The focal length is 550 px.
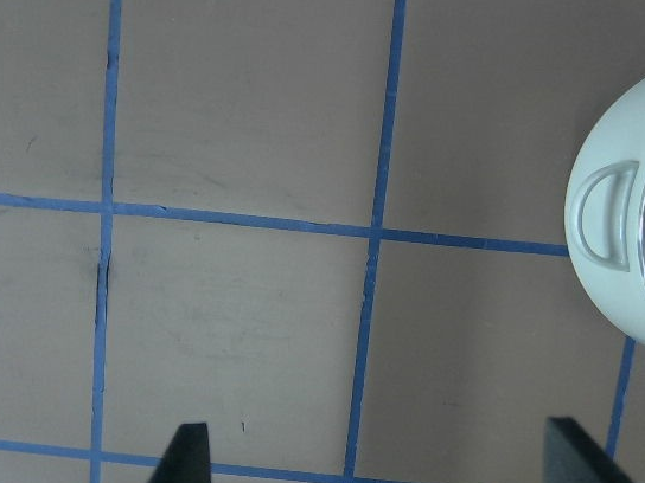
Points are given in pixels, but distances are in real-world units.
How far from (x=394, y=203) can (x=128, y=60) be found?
26.1 cm

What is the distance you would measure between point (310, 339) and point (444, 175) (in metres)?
0.190

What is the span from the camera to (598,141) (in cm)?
42.1

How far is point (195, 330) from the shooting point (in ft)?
1.657

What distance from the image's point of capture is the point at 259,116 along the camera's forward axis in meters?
0.476

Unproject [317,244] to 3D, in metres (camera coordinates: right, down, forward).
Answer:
(-0.005, 0.003, 0.490)

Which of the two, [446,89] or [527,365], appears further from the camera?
[527,365]

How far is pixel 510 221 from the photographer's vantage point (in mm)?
481

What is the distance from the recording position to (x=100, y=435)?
1.718 ft

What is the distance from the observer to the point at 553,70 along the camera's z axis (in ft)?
1.514

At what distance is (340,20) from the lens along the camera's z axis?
1.515 ft

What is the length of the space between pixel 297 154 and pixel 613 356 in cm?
34.0

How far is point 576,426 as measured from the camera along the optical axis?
0.452 ft

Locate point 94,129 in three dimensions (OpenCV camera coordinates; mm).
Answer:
(-200, -98, 482)

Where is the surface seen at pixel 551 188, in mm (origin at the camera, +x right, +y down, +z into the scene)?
(200, -46, 475)

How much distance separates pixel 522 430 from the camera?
50.8cm

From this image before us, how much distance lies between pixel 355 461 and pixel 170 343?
0.671ft

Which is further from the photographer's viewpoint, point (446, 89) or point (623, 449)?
point (623, 449)

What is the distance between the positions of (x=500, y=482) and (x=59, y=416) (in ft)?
1.377

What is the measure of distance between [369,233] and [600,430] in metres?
0.283
